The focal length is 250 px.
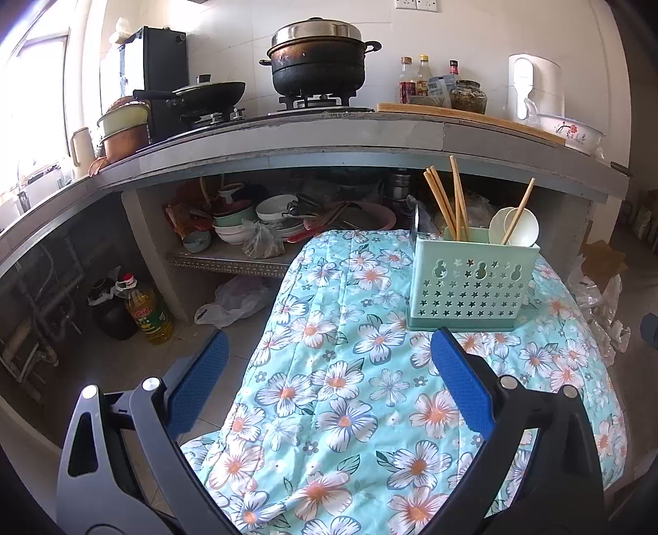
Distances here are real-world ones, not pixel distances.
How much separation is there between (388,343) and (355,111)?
447 mm

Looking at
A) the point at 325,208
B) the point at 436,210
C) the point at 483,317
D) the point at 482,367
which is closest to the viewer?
the point at 482,367

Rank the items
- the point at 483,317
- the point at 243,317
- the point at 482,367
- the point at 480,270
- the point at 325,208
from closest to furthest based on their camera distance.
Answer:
the point at 482,367, the point at 480,270, the point at 483,317, the point at 325,208, the point at 243,317

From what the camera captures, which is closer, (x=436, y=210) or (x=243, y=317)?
(x=436, y=210)

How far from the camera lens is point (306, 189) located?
0.914 m

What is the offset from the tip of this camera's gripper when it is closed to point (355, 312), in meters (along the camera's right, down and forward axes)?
(0.039, 0.043, 0.253)

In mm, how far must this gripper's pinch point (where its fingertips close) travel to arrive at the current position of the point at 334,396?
187

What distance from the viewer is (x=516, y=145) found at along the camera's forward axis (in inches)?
14.22

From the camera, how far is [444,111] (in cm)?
38.1

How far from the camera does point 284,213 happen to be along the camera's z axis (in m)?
0.760

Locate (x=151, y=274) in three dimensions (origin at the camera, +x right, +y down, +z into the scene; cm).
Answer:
(-78.2, 5.5, 90.2)

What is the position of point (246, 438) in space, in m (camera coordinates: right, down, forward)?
(-0.096, 0.201, 0.224)

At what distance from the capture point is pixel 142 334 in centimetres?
95.2

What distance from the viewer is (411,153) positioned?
432mm

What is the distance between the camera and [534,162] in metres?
0.366

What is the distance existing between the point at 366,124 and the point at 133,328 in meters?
1.272

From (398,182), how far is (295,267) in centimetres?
58.4

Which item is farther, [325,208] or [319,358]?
[325,208]

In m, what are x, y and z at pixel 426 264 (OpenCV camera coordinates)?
(0.121, 0.004, 0.305)

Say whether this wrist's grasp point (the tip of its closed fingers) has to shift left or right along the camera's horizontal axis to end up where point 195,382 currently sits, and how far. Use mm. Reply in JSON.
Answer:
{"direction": "left", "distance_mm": 50}

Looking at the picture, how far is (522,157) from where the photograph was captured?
1.209 ft

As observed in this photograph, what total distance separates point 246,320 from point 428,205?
2.824ft

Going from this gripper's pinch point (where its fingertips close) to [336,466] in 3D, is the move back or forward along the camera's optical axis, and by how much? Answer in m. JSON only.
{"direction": "forward", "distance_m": 0.067}

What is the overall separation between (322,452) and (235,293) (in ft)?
3.289

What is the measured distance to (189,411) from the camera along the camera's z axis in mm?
68

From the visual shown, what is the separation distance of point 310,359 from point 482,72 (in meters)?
1.133
